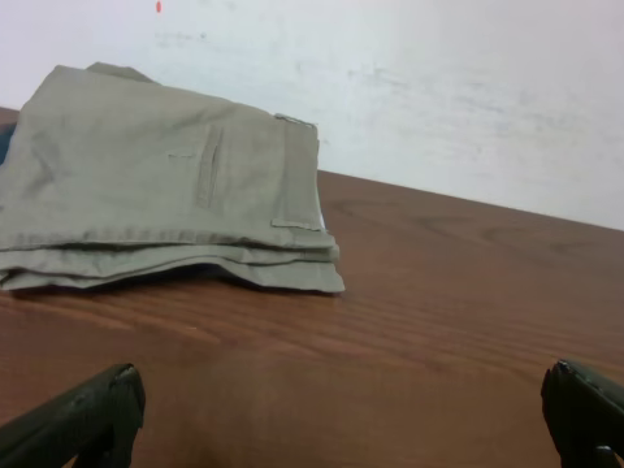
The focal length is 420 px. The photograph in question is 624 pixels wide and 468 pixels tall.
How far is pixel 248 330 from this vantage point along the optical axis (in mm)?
328

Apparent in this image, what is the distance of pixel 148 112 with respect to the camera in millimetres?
413

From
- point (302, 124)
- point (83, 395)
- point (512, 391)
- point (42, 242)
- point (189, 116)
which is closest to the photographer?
point (83, 395)

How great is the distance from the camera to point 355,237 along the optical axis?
1.548 feet

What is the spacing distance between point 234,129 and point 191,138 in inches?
1.98

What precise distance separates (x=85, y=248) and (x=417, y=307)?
0.905 feet

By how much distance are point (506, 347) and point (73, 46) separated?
59.0cm

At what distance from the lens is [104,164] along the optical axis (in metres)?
0.356

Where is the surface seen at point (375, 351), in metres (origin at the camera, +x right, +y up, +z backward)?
(0.051, -0.093, -0.332)

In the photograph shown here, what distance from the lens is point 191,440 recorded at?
0.249 metres

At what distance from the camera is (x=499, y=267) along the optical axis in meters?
0.476

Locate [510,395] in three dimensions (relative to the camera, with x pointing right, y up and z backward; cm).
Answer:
(15.5, -12.7, -31.7)

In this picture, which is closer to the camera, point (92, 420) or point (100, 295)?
point (92, 420)

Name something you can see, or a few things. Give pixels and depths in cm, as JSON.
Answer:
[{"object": "clothes", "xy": [148, 176], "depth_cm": 35.3}]

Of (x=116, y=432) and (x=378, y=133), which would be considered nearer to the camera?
(x=116, y=432)

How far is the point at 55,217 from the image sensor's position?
30.0 cm

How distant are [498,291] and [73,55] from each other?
0.572 meters

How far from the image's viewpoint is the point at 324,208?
51.3 cm
